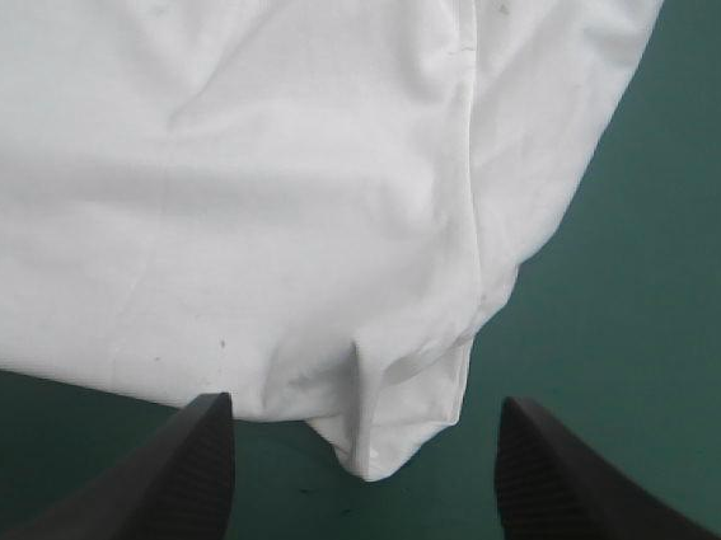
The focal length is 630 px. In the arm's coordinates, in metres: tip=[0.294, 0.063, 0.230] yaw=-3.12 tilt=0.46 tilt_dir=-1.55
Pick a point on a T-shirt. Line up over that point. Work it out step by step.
T-shirt: pixel (279, 203)
Where the gripper would land: (360, 390)
Offset right in the image ≈ -0.035 m
Offset up in the image ≈ 0.076 m
Image right, in the arm's axes = (cos(yaw), sin(yaw)) = (cos(-3.12), sin(-3.12)) = (-1.000, -0.022)
Image up, in the arm's axes = (-sin(yaw), cos(yaw)) = (0.022, -1.000)
Move = offset right × image right + offset up × image up = -0.035 × (-1.000, -0.022) + 0.076 × (0.022, -1.000) = (0.037, -0.075) m
New position = tip + move = (0.294, 0.063) + (0.037, -0.075) = (0.331, -0.012) m
Length of the move = √(0.037² + (-0.075)²) = 0.084 m
Already lined up (within 0.02 m)? 0.084 ≥ 0.02, so no
